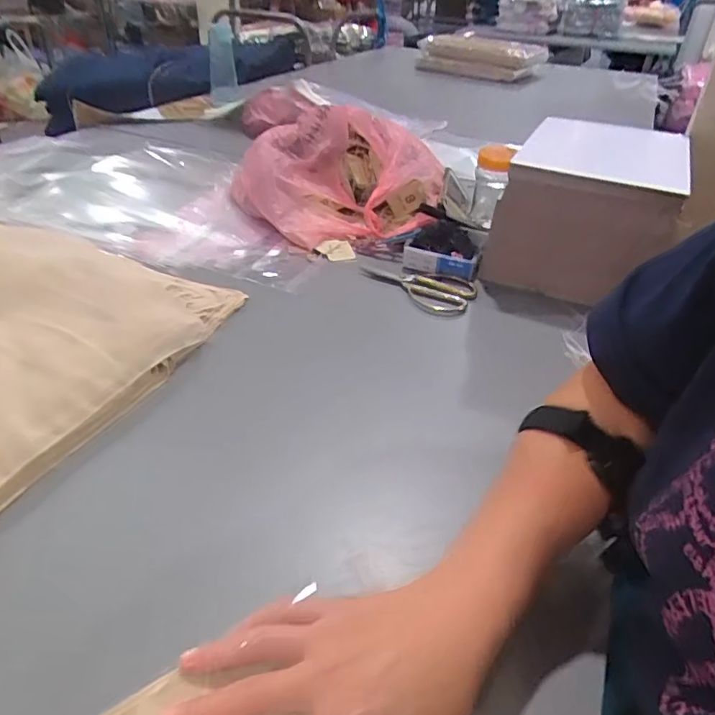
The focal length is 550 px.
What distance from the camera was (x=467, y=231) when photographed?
79.5 centimetres

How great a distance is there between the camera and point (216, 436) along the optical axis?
1.713 feet

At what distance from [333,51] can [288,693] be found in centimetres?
232.7

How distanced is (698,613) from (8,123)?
9.164 ft

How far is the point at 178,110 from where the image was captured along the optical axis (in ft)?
4.196

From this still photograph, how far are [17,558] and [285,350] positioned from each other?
12.49 inches

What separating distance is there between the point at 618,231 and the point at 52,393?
0.633 m

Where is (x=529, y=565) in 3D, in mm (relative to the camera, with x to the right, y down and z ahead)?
(101, 122, 321)

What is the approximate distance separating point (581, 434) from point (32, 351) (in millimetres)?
464

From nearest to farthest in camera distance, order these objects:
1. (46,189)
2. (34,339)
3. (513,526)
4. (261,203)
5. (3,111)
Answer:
1. (513,526)
2. (34,339)
3. (261,203)
4. (46,189)
5. (3,111)

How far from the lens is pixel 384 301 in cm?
69.6

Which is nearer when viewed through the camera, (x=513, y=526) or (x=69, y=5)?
(x=513, y=526)

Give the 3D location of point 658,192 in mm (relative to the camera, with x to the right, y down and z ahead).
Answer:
(327, -179, 597)

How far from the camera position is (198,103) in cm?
132.7

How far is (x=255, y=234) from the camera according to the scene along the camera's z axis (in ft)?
2.674

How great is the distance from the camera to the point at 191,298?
633 millimetres

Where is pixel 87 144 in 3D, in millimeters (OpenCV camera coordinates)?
(-536, -423, 1090)

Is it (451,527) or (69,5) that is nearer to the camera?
(451,527)

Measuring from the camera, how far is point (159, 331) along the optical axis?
564mm

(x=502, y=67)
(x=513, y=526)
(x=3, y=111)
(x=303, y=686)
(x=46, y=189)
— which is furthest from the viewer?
(x=3, y=111)

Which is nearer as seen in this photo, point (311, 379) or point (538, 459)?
point (538, 459)

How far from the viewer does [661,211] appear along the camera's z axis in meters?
0.617

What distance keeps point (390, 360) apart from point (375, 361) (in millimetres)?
16
